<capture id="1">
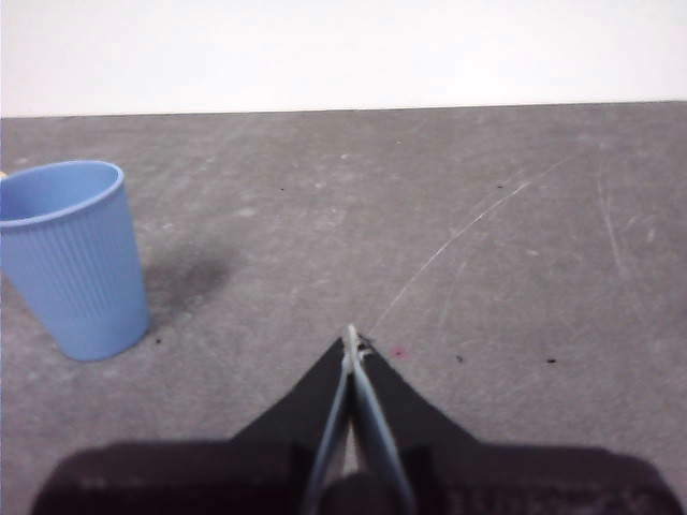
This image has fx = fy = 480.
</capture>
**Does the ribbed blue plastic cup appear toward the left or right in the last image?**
Left

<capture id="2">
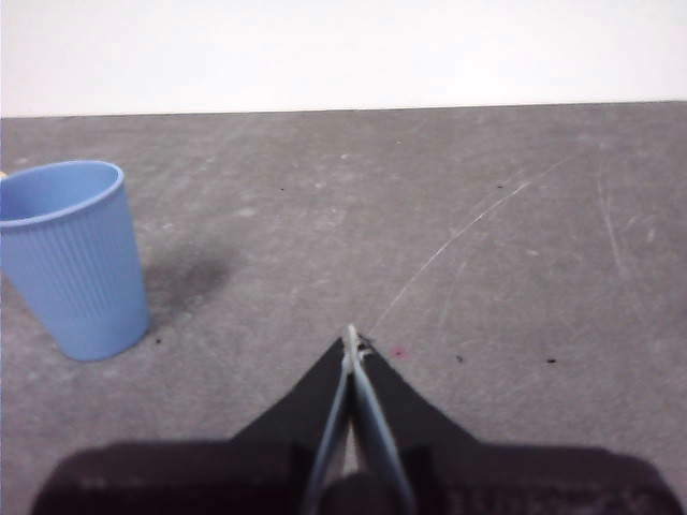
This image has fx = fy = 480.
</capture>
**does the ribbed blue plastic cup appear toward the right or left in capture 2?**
Left

